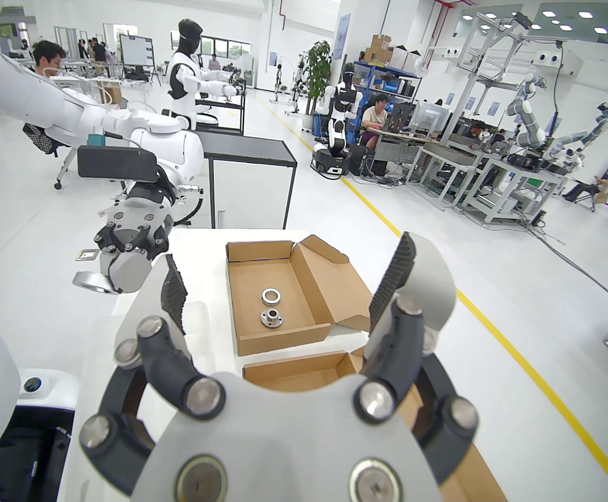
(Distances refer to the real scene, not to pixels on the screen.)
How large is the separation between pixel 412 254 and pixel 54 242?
2.43 metres

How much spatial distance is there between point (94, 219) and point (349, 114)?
3445 millimetres

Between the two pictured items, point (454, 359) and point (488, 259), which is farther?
point (488, 259)

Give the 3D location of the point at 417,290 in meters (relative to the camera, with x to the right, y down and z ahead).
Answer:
(0.044, 0.017, 0.079)

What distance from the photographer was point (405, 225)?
106.81 inches

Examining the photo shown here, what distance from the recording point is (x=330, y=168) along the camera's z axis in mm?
3476

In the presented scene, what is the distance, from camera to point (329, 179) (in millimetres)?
3451

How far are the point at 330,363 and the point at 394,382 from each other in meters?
0.48

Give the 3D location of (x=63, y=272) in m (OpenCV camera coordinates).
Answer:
(-1.532, 0.198, 1.499)

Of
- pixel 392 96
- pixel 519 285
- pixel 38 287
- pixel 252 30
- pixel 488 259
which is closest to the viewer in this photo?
pixel 38 287

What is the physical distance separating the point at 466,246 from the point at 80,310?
3.54 m

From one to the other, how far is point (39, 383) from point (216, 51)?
7.05 m

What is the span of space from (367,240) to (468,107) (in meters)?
3.96

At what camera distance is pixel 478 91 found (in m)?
3.83

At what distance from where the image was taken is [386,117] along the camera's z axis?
3671 mm

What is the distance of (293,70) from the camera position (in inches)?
232.54

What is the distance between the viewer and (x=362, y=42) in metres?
3.78

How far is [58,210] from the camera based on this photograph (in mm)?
1962

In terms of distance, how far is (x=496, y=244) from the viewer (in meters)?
2.77

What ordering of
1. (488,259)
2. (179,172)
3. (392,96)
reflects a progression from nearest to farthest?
(179,172) < (488,259) < (392,96)

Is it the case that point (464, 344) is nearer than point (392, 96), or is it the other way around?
point (464, 344)

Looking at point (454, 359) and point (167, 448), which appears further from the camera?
point (454, 359)

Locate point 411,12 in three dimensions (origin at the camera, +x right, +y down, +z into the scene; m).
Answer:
(2.076, -3.971, 3.591)
